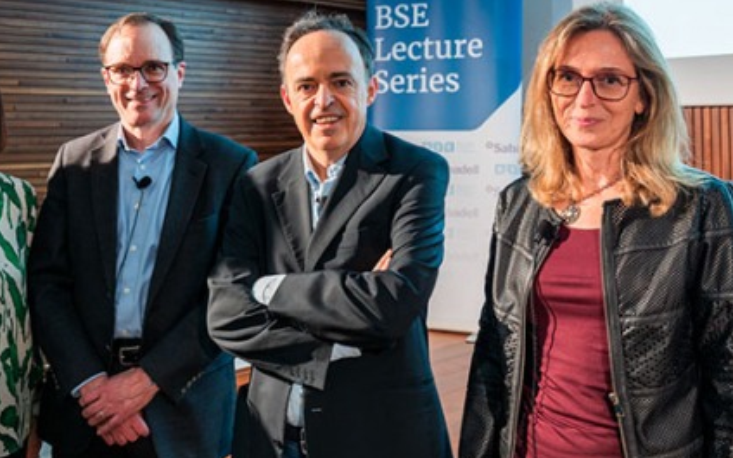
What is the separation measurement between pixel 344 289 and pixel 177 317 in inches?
23.0

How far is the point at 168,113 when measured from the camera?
83.5 inches

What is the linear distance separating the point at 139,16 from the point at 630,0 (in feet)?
13.9

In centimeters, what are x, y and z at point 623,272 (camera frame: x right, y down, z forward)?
(45, 8, 146)

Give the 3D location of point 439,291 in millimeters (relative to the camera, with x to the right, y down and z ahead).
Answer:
(608, 523, 6764)

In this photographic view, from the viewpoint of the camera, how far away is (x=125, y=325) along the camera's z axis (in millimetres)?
2030

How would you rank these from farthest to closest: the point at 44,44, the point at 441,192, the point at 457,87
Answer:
the point at 457,87
the point at 44,44
the point at 441,192

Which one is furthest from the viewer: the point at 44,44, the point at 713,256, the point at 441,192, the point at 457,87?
the point at 457,87

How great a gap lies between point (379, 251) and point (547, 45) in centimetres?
54

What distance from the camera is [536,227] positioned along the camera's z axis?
158 centimetres

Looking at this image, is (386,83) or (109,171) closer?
(109,171)

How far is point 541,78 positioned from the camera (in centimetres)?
159

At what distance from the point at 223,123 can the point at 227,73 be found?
0.40 m

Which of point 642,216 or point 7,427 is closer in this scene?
point 642,216

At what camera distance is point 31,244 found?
208 centimetres

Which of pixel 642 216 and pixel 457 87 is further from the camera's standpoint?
pixel 457 87

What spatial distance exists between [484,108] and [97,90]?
2.96 metres

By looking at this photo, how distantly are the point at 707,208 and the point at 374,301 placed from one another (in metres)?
0.63

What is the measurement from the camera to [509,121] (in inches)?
253

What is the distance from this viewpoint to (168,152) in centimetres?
213

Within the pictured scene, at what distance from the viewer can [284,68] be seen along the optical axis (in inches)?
72.5

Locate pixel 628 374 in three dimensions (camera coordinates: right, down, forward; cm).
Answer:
(46, 26, 145)

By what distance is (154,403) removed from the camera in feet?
6.51
